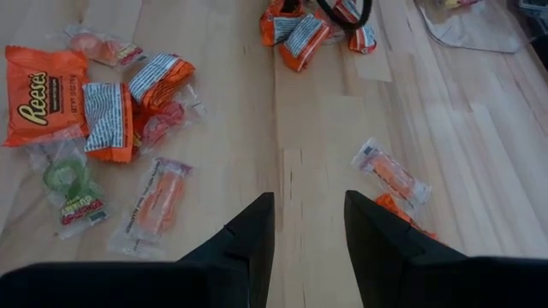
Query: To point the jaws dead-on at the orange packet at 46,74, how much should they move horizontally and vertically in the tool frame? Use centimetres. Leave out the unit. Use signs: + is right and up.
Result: -18.9, 3.9
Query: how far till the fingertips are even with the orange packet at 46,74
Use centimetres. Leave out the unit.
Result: 12.6
